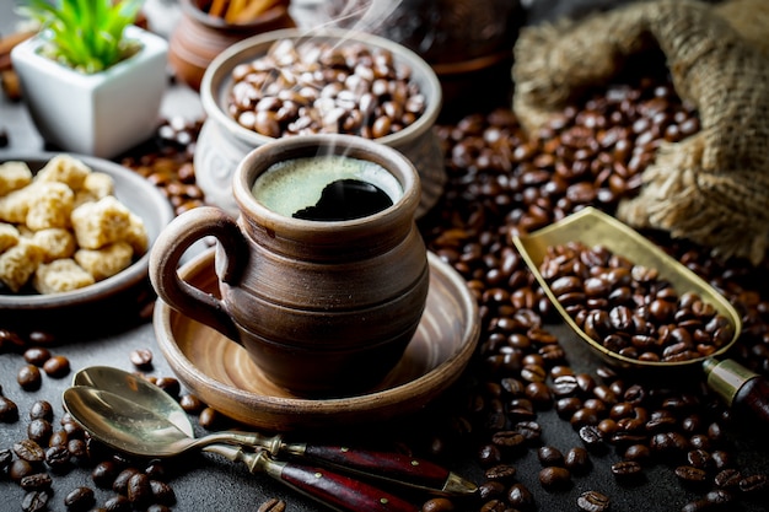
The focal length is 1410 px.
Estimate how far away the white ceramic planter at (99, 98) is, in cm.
72.6
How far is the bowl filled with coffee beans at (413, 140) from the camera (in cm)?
69.2
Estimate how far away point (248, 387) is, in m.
0.587
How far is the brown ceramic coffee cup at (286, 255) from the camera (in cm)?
55.0
